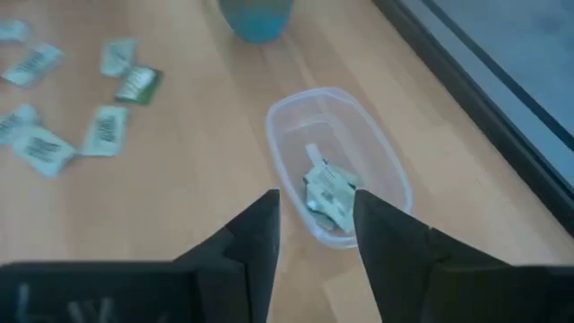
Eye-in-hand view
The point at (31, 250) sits 24 centimetres from the camera.
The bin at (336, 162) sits 29 centimetres from the camera.
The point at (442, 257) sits 6 centimetres from the camera.
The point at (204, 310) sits 4 centimetres from the camera.
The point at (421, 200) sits 29 centimetres from the camera.
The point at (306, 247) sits 26 centimetres from the camera.
